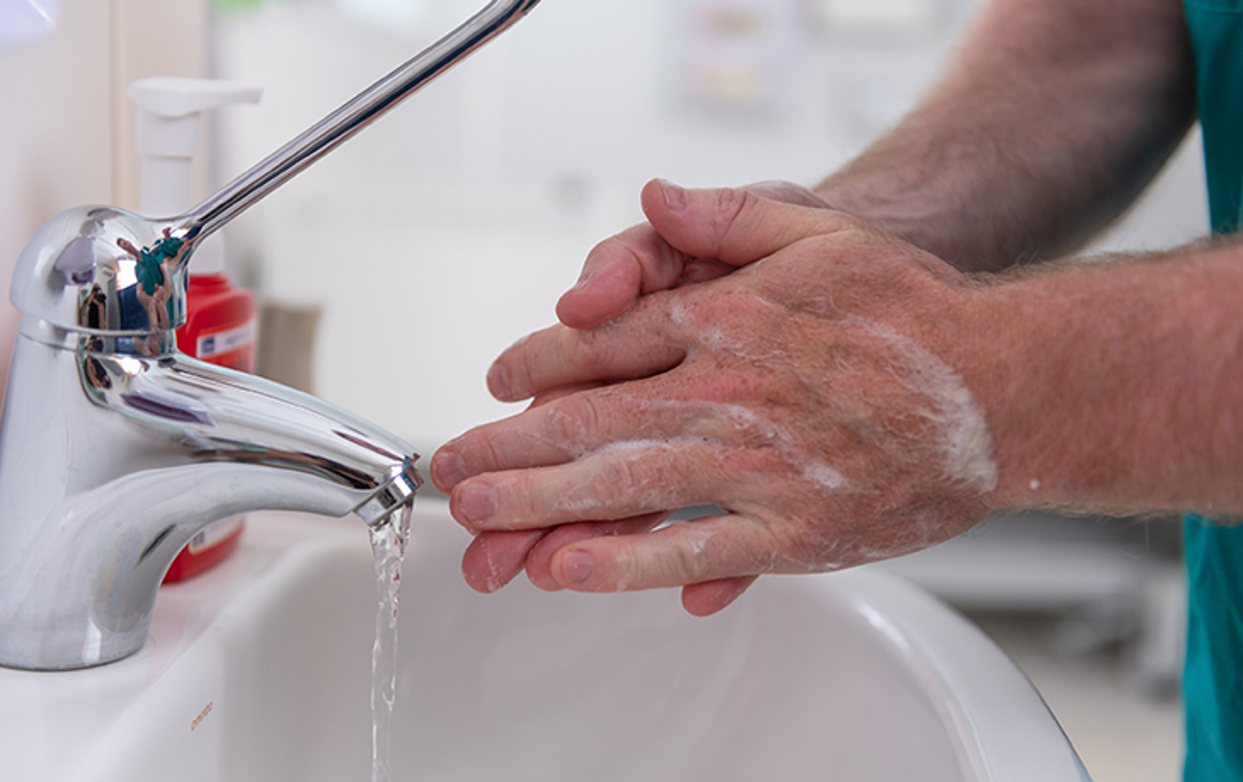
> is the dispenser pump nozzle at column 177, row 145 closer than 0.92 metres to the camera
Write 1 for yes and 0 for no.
1
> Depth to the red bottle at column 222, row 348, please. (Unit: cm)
56.1 centimetres
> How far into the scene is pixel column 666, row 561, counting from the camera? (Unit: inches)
19.7 inches
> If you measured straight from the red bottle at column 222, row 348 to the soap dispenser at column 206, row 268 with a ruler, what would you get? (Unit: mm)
34 millimetres
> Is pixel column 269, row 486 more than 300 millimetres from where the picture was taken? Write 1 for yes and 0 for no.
1
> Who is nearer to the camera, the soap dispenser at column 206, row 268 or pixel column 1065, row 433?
pixel column 1065, row 433
